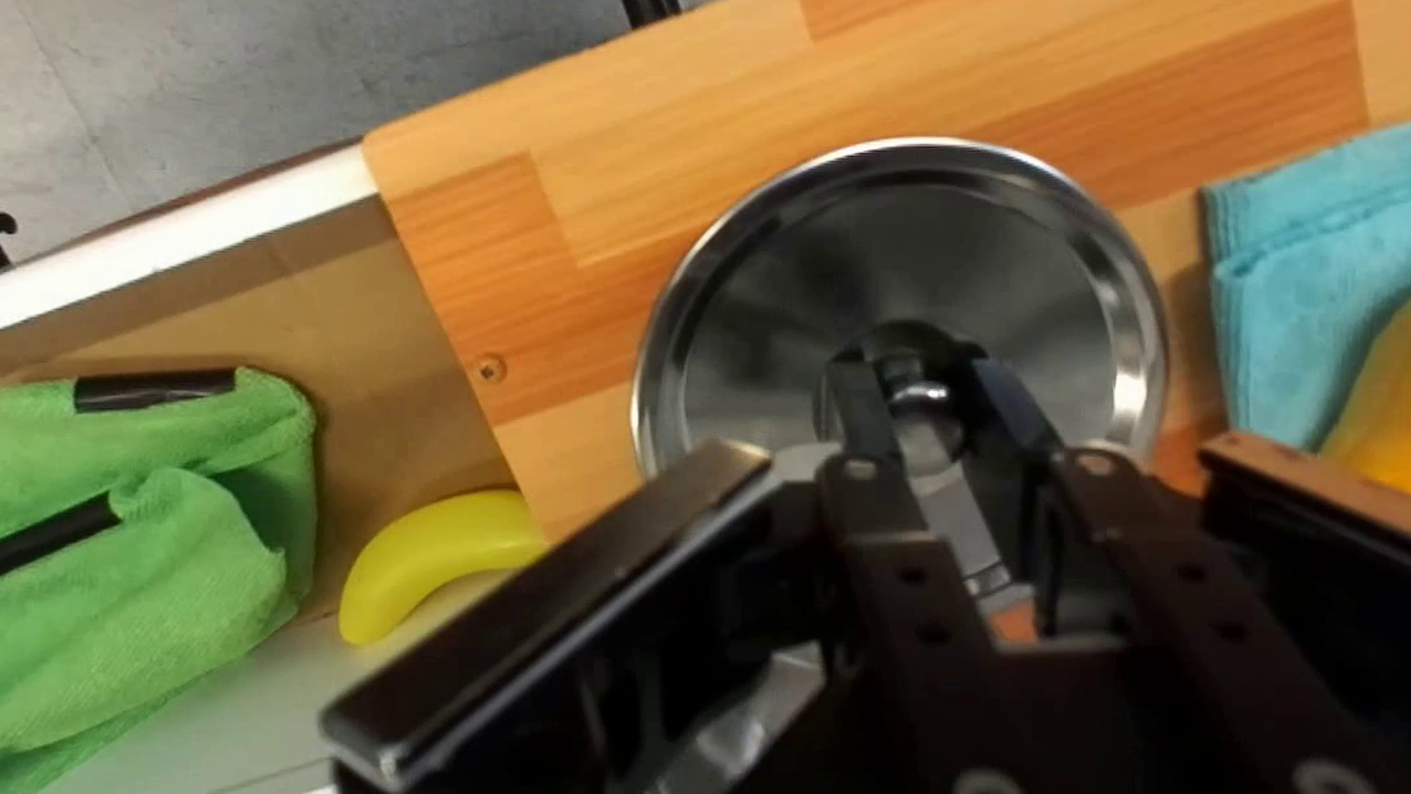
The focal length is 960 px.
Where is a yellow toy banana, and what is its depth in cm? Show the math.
Position in the image: (460, 536)
Opposite edges: (406, 514), (442, 585)
Apparent size = √((442 - 406)² + (585 - 514)²) = 80 px
Physical size ≈ 2.8 cm
Depth = focal length × physical size / apparent size = 960 × 2.8 / 80 = 33.6 cm
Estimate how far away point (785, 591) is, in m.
0.121
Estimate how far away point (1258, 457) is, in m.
0.127
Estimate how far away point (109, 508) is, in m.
0.315
